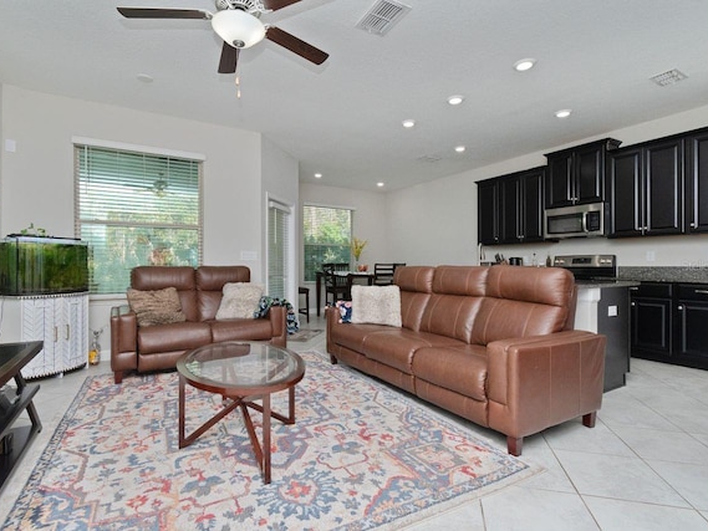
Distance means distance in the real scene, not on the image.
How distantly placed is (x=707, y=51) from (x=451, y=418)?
3.32m

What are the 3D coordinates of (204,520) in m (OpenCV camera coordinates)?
(-0.58, 0.99, 1.37)

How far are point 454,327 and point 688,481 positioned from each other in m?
1.48

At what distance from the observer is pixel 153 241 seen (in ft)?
13.4

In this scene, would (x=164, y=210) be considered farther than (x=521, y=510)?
Yes

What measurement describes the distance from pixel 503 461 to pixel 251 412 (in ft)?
4.98

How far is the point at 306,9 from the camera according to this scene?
7.19 feet

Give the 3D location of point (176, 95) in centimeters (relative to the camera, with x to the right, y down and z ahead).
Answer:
(-176, -168, 347)

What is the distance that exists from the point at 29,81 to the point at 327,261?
5147 mm

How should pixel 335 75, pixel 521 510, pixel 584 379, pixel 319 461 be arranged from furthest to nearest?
pixel 335 75, pixel 584 379, pixel 319 461, pixel 521 510

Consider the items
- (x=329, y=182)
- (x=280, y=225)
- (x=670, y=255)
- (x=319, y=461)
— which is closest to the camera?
(x=319, y=461)

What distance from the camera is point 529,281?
249cm

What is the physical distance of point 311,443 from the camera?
6.48ft

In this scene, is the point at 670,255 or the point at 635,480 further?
the point at 670,255

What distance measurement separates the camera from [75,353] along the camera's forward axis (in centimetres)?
318

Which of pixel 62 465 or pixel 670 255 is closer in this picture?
pixel 62 465

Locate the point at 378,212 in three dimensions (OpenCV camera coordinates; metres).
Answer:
(0.55, -1.20, 8.09)

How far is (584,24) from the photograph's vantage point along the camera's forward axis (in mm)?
2445

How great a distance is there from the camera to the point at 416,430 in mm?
2145

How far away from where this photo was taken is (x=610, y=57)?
112 inches

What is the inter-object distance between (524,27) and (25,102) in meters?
4.43

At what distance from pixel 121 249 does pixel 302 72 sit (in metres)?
2.75

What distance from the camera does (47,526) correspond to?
132 centimetres
